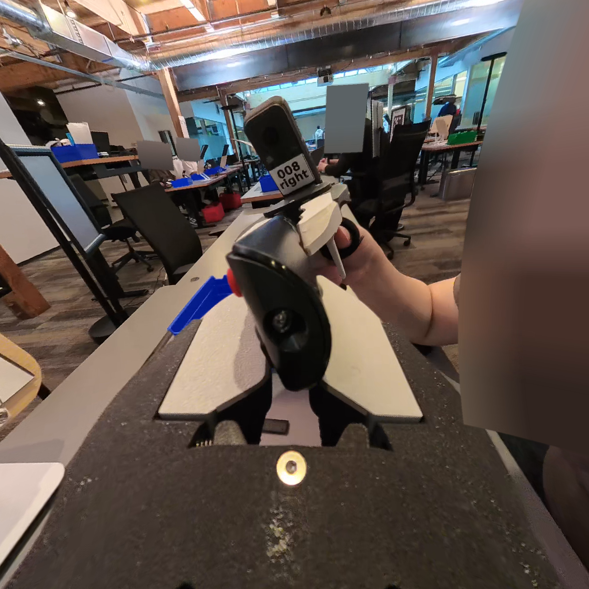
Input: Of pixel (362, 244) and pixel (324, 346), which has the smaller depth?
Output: pixel (324, 346)
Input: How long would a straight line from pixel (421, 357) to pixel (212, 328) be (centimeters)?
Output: 7.2
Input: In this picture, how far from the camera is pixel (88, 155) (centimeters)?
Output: 185.2
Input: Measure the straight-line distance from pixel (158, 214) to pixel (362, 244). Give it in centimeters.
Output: 142.1
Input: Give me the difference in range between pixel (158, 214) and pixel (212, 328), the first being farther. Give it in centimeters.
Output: 127.7
